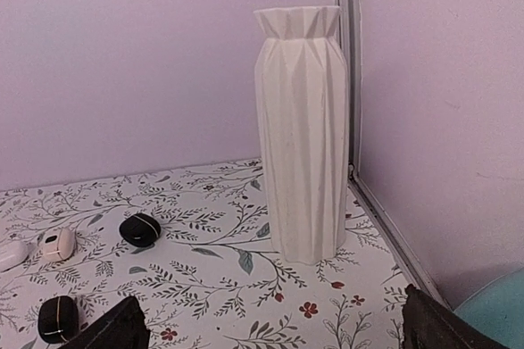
Measured at the fingertips, my distance to the charging case @ (57, 247) is 13.5 in.
